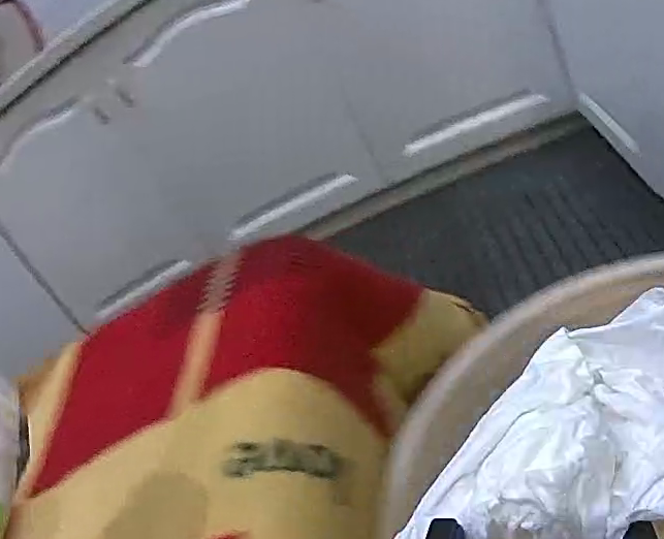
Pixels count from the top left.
nearer item, the spot at pixel <269, 304> vs the spot at pixel <103, 338>: The spot at pixel <269, 304>
distance from camera to the spot at pixel <514, 320>: 0.332 meters
greater camera distance (the spot at pixel <623, 407>, the spot at pixel <465, 63>): The spot at pixel <465, 63>
